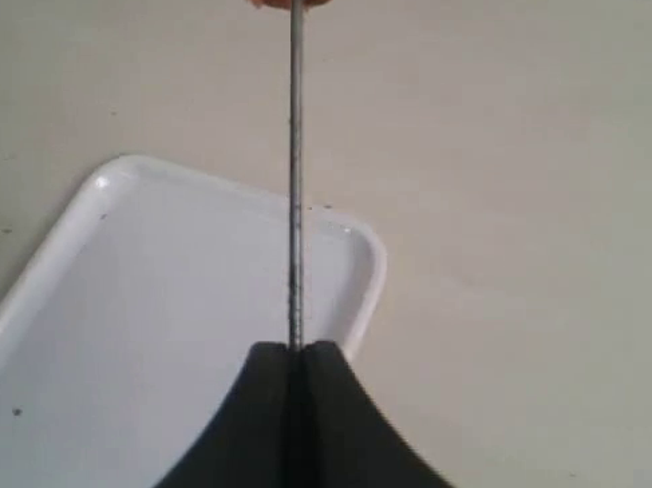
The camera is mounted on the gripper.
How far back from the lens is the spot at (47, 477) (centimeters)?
Around 31.5 centimeters.
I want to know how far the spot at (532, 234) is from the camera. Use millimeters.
Roughly 322 millimeters.
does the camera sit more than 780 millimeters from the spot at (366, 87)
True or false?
False.
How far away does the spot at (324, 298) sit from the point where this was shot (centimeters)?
The depth is 32.7 centimeters.
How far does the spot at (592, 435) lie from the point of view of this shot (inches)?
I'd say 10.9 inches.
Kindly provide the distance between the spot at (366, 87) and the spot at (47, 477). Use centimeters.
Best guess: 26.7 centimeters.
